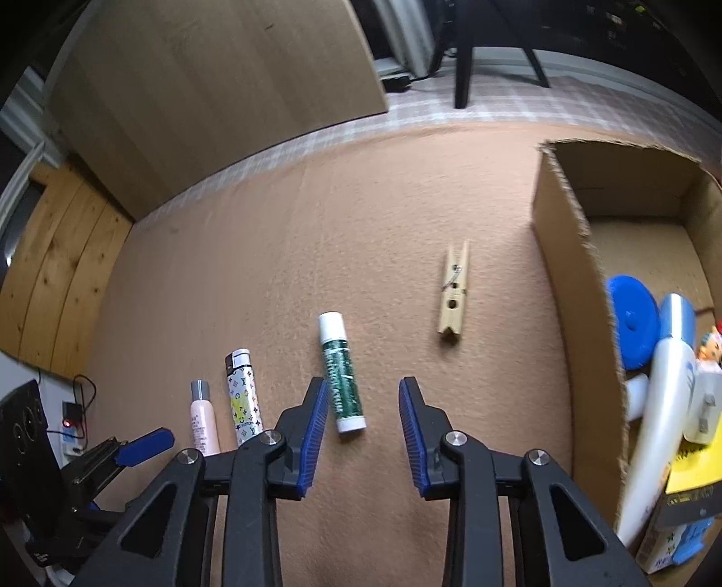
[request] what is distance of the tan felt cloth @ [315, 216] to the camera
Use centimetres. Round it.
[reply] About 22 cm.
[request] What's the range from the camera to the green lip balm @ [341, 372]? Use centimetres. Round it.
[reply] I'd estimate 15 cm.
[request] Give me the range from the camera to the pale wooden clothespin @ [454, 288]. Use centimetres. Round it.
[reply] About 15 cm.
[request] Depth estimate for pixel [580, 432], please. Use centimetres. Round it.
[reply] Estimated at 9 cm.
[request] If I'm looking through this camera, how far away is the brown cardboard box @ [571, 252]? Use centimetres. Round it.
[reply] I'd say 10 cm.
